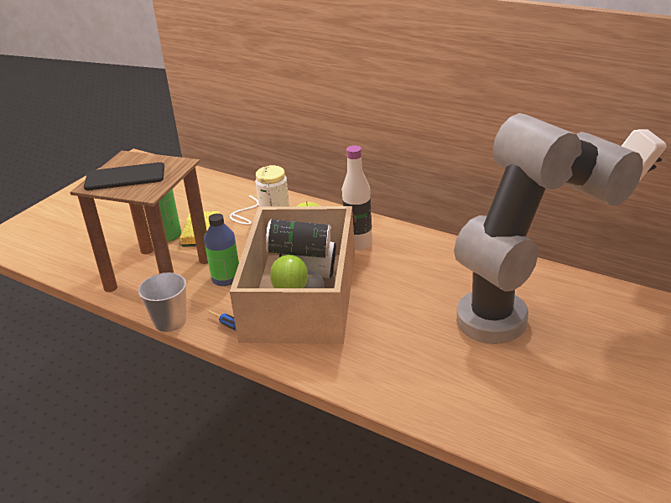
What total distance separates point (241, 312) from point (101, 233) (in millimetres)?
358

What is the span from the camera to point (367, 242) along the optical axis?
1.719 meters

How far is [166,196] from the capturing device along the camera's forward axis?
173.7cm

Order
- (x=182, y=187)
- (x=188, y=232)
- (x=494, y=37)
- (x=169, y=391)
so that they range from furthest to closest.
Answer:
(x=169, y=391) > (x=182, y=187) > (x=188, y=232) > (x=494, y=37)

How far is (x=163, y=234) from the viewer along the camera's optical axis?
4.988ft

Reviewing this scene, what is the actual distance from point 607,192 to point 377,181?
2.596ft

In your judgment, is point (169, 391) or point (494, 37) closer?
point (494, 37)

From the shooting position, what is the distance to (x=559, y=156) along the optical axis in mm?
1298

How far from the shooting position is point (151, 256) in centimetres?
175.2

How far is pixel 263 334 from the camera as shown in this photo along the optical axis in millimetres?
1468

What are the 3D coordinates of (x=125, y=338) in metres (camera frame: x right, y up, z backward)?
(-0.682, -0.282, -2.555)

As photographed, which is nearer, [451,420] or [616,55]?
[451,420]

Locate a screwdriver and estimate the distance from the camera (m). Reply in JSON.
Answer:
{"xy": [226, 319], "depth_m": 1.513}

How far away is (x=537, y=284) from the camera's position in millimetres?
1577

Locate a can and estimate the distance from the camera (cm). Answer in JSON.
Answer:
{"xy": [298, 238], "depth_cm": 151.5}

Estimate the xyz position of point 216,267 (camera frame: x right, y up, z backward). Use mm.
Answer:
(-244, -34, -1616)

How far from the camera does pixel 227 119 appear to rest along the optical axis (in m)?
2.230

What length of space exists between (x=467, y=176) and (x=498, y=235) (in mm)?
547

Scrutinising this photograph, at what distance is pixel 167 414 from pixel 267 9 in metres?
1.152
